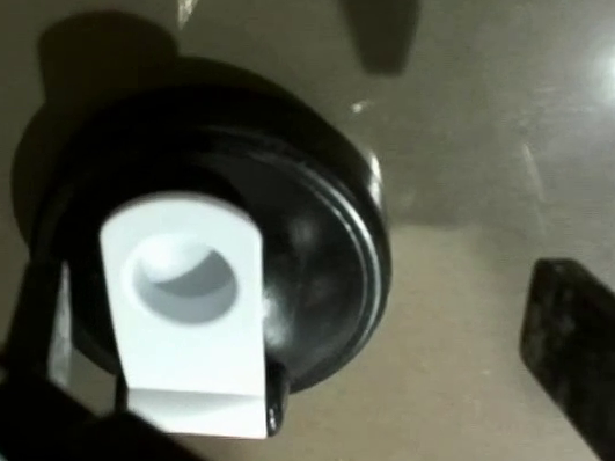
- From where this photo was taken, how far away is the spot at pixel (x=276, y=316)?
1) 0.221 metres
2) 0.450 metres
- 1) 0.221 metres
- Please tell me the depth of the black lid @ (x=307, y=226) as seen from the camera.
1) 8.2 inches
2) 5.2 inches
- 1) 8.2 inches
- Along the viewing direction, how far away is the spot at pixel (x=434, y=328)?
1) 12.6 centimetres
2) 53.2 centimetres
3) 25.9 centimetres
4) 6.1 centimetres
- 3) 25.9 centimetres
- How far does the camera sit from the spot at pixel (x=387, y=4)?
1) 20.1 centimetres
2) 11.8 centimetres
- 1) 20.1 centimetres
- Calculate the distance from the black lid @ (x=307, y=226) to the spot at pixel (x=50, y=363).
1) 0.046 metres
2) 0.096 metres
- 2) 0.096 metres
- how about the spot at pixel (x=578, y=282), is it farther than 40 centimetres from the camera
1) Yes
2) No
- 2) No
